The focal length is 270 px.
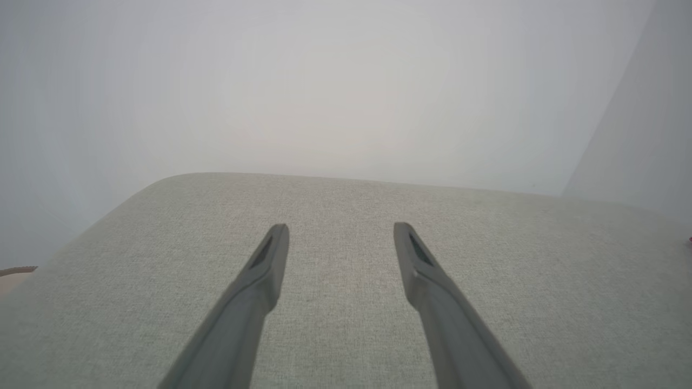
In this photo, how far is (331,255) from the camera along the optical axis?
0.299 meters

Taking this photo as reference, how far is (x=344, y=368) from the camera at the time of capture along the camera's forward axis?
19.8 cm

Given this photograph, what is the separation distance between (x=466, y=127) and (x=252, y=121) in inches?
20.77

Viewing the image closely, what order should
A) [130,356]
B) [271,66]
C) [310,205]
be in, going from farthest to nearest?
[271,66], [310,205], [130,356]

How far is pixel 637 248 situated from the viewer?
0.353m

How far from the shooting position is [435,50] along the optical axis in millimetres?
572

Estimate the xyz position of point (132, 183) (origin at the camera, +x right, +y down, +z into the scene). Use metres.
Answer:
(-0.571, -0.009, 0.696)

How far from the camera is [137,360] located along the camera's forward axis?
0.190 meters

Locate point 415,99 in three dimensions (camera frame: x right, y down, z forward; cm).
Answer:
(16.7, -20.9, 62.2)

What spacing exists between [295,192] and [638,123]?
36.48 inches

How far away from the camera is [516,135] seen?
0.674 meters

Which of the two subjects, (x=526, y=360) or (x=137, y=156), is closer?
(x=526, y=360)

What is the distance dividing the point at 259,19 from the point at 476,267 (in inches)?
23.05

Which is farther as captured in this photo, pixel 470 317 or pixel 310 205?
pixel 310 205

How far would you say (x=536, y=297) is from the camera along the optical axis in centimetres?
26.6

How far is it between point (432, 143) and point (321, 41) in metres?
0.356

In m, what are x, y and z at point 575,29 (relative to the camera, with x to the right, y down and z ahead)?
(0.514, -0.353, 0.558)

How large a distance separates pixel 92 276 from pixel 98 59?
1.788 ft

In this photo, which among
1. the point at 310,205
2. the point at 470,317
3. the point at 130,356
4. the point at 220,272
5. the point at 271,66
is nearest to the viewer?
the point at 470,317

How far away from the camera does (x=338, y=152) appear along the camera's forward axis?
0.677 m

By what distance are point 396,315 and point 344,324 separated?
4.8 cm

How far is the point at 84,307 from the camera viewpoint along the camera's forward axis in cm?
22.4
